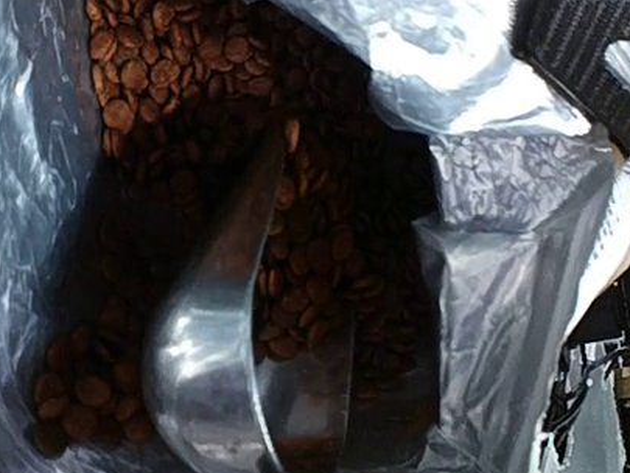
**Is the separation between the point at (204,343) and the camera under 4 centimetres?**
no

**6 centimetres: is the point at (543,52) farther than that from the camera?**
yes

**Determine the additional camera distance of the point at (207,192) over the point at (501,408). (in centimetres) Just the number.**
2.1

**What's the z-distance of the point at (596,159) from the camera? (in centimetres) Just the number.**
10.6

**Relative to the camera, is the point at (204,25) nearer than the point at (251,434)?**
no

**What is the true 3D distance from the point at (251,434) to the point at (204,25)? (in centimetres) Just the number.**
9.7

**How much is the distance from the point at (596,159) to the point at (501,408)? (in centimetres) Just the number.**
5.9

